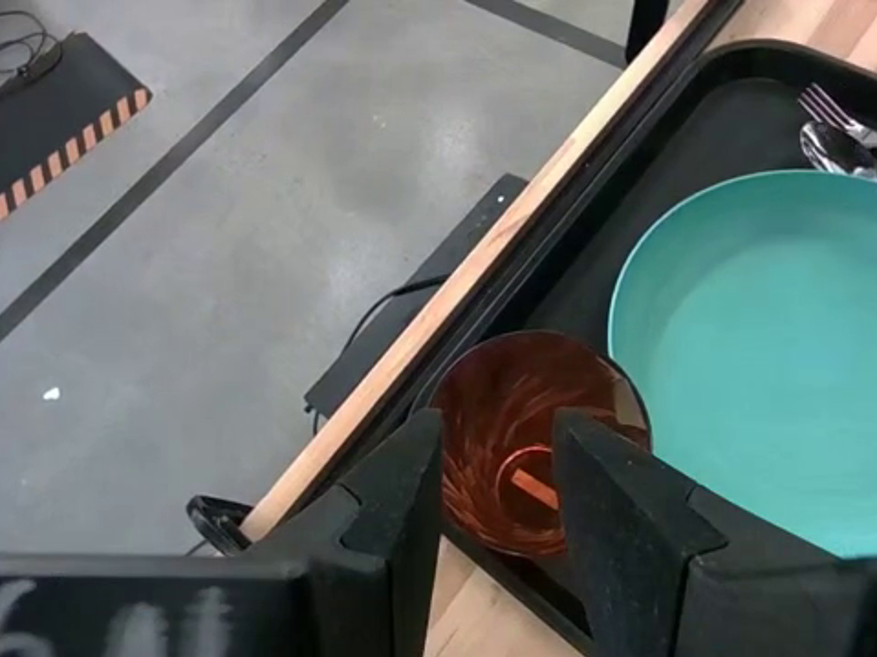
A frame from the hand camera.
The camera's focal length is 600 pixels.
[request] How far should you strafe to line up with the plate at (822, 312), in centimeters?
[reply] It's 23.5 cm to the right.
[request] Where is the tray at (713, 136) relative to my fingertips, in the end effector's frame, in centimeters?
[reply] Move 19.3 cm to the right, 4.4 cm up and 38.9 cm forward.
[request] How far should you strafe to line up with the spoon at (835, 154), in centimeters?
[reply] It's 26.6 cm to the right.
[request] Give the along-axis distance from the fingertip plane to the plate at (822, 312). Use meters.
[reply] Roughly 0.276 m ahead of the tips.
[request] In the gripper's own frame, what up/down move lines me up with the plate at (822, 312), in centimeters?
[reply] Shift 6.4 cm down.
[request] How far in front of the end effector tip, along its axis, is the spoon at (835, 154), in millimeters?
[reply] 347 mm or so.
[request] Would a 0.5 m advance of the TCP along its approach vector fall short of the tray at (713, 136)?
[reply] no
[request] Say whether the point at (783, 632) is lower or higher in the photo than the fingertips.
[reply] In the photo, the point at (783, 632) appears lower than the fingertips.
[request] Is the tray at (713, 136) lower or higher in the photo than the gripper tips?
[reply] In the photo, the tray at (713, 136) appears higher than the gripper tips.
